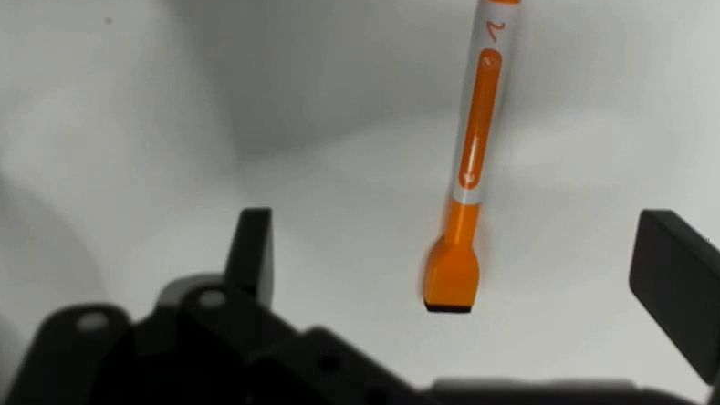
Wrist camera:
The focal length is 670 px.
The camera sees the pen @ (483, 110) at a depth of 0.224 metres.
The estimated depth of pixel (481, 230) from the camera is 0.253 metres.
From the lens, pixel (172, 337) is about 0.112 metres away.
